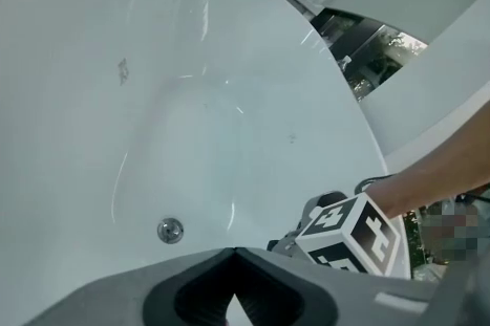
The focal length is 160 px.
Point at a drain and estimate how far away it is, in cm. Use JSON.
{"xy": [171, 231], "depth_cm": 39.3}
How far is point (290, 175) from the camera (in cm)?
44.6
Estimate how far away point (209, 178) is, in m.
0.50
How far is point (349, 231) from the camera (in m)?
0.11
